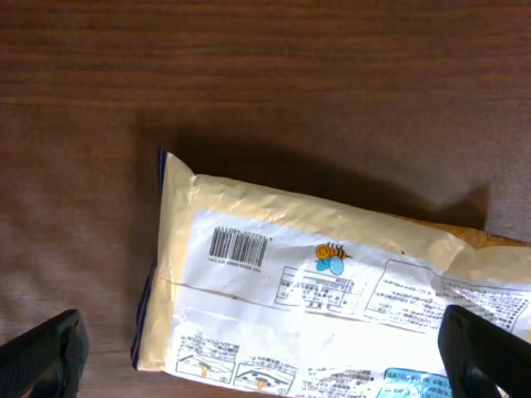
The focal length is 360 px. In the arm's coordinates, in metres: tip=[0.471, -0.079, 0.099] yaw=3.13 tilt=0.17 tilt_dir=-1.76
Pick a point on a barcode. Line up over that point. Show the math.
Barcode: at (238, 245)
Where the gripper would land: (260, 229)
Gap right in the image ≈ -0.010 m
Gap up in the image ≈ -0.008 m
Image right, in the arm's axes = (cos(yaw), sin(yaw)) = (cos(3.13), sin(3.13)) = (-1.000, 0.012)
Image up, in the arm's axes = (-sin(yaw), cos(yaw)) = (-0.012, -1.000)
Move = gap right × image right + gap up × image up = -0.010 × (-1.000, 0.012) + (-0.008) × (-0.012, -1.000) = (0.010, 0.008) m
Goal = tip + move = (0.471, -0.079) + (0.010, 0.008) = (0.481, -0.071) m
Length of the move = √(0.010² + 0.008²) = 0.013 m
Already lined up (within 0.02 m)? 0.013 < 0.02, so yes
